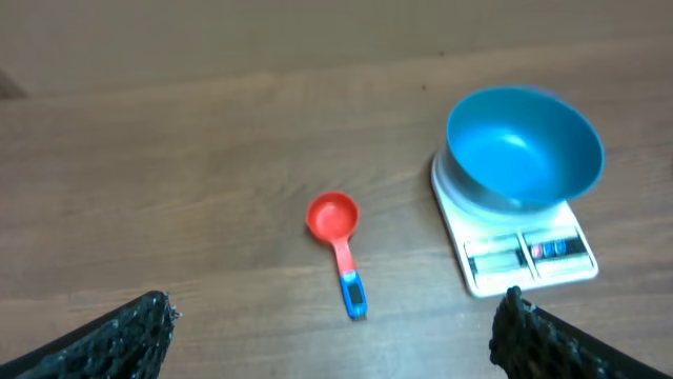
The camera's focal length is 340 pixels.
Q: Splitting the photo down the middle, which half would be safe to throw away if the blue bowl @ <524, 141> is needed, left or right?
A: left
Q: Looking at a transparency of this image from the side where it reads correctly, is the white scale @ <524, 251> to the left or right?
A: right
Q: If the blue bowl @ <524, 141> must leave the photo by the nearest side, which way does it travel, right or left?
A: right
